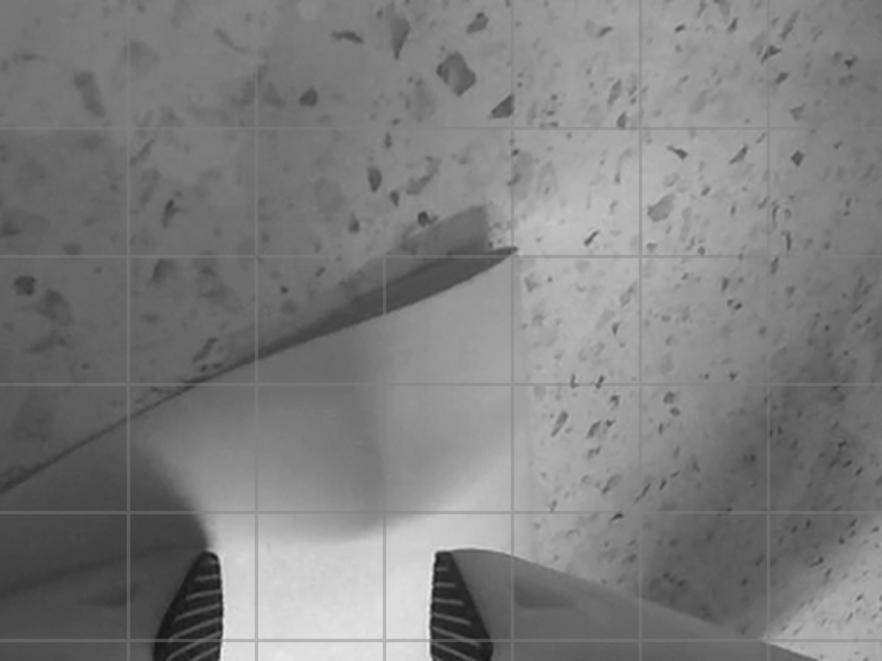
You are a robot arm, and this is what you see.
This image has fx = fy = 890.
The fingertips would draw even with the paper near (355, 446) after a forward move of 0.010 m.
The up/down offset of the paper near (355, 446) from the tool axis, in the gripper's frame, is 0.011 m up.
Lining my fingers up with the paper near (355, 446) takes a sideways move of 0.004 m right.
